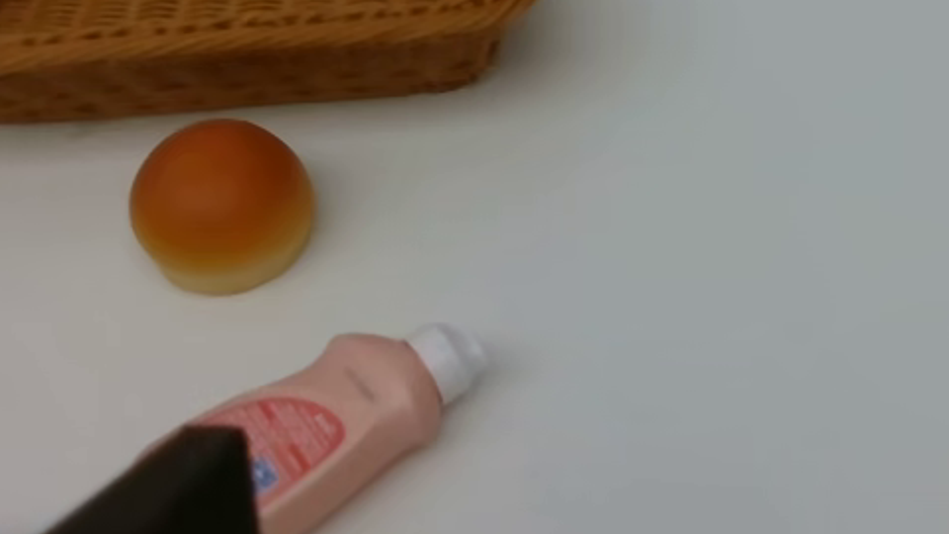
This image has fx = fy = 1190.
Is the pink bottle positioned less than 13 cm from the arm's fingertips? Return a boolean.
False

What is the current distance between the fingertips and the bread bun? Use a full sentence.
The bread bun sits 36.8 cm from the gripper's fingertips.

